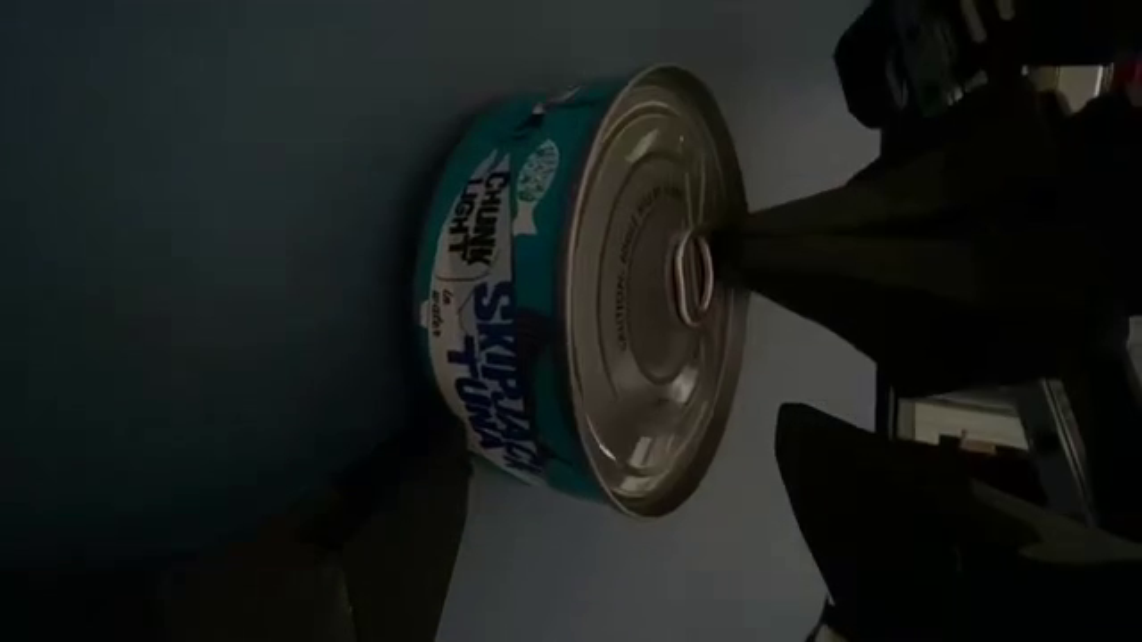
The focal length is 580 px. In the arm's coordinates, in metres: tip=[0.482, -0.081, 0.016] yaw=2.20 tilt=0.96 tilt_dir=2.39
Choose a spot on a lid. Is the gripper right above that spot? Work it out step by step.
Lid: at (655, 320)
Going straight down, the gripper lands at: (628, 426)
Offset right in the image ≈ 0.010 m
Offset up in the image ≈ 0.019 m
Image right, in the arm's axes = (cos(yaw), sin(yaw)) = (cos(2.20), sin(2.20)) = (-0.589, 0.808)
Image up, in the arm's axes = (-sin(yaw), cos(yaw)) = (-0.808, -0.589)
Move = offset right × image right + offset up × image up = 0.010 × (-0.589, 0.808) + 0.019 × (-0.808, -0.589) = (-0.021, -0.003) m
New position = tip + move = (0.482, -0.081) + (-0.021, -0.003) = (0.461, -0.084) m
Length of the move = √((-0.021)² + (-0.003)²) = 0.021 m
Lined up (within 0.02 m)? 0.021 ≥ 0.02, so no
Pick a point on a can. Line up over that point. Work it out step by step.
Can: at (584, 320)
Going straight down, the gripper lands at: (628, 426)
Offset right in the image ≈ -0.016 m
Offset up in the image ≈ 0.023 m
Image right, in the arm's axes = (cos(yaw), sin(yaw)) = (cos(2.20), sin(2.20)) = (-0.589, 0.808)
Image up, in the arm's axes = (-sin(yaw), cos(yaw)) = (-0.808, -0.589)
Move = offset right × image right + offset up × image up = -0.016 × (-0.589, 0.808) + 0.023 × (-0.808, -0.589) = (-0.009, -0.026) m
New position = tip + move = (0.482, -0.081) + (-0.009, -0.026) = (0.473, -0.107) m
Length of the move = √((-0.009)² + (-0.026)²) = 0.028 m
Already lined up (within 0.02 m)? 0.028 ≥ 0.02, so no
